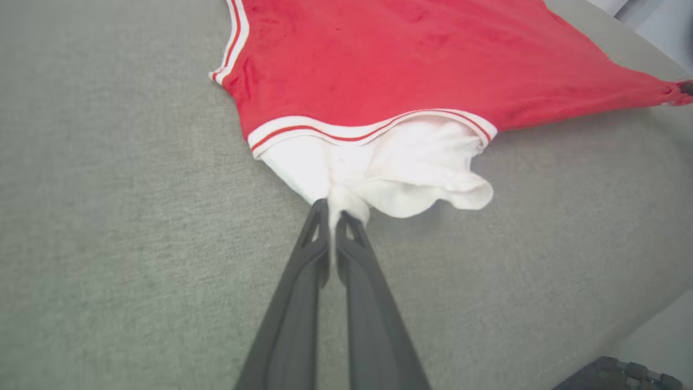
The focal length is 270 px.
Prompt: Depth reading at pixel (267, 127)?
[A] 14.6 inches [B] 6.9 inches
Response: B

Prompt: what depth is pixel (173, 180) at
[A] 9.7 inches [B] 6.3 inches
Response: B

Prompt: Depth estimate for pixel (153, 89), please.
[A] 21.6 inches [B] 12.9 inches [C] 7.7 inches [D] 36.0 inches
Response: C

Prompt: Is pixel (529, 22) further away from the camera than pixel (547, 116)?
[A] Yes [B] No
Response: A

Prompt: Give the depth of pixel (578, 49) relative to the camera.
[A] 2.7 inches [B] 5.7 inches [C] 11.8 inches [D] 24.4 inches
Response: C

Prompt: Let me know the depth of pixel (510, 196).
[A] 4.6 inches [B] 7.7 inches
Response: B

